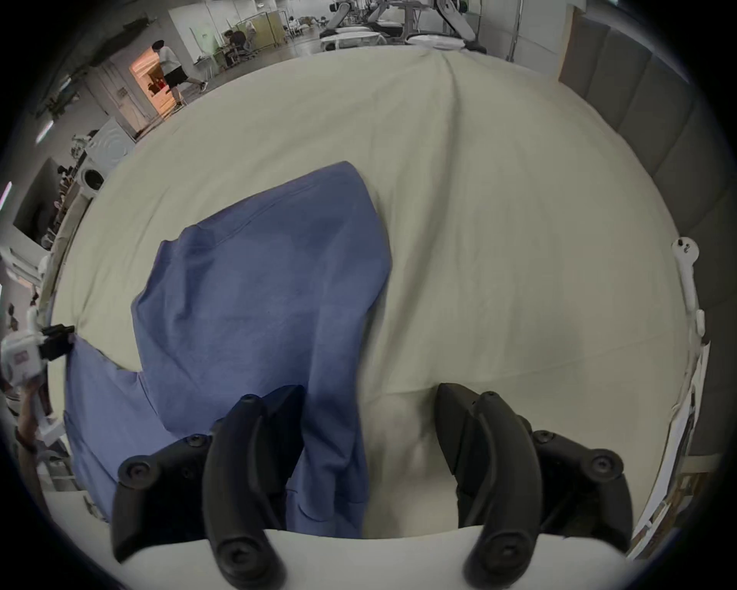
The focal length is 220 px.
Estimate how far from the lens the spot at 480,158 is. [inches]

5.8 inches from the camera.

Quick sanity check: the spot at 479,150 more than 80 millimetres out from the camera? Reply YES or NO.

YES

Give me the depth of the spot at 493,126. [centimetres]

The spot at 493,126 sits about 15.5 centimetres away.

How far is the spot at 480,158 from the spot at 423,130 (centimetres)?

About 5.6 centimetres apart.

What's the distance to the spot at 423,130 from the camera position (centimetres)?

15.3 centimetres.

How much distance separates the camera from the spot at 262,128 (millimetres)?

Maybe 179 millimetres.

